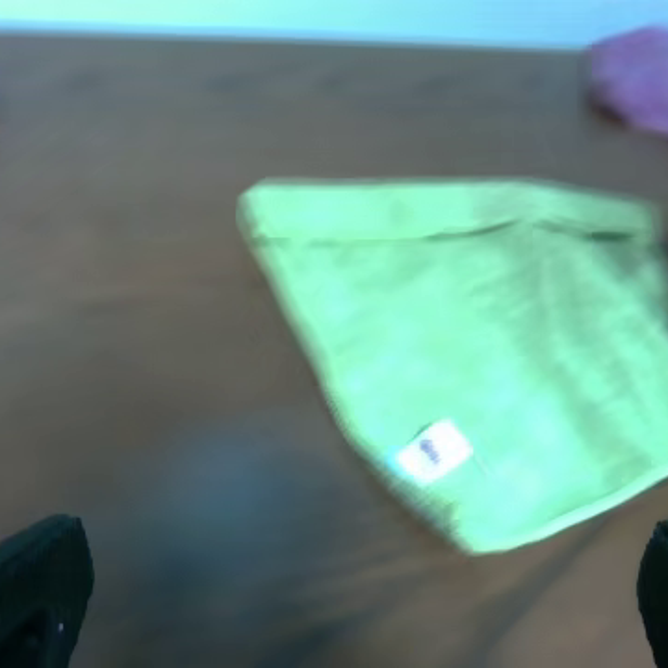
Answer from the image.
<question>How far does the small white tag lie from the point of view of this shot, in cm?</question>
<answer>27.8 centimeters</answer>
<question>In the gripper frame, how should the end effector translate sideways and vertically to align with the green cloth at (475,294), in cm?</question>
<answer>7.0 centimeters right, 6.4 centimeters down</answer>
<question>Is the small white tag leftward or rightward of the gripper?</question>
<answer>right</answer>
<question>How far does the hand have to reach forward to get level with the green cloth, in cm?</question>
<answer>26.4 centimeters</answer>
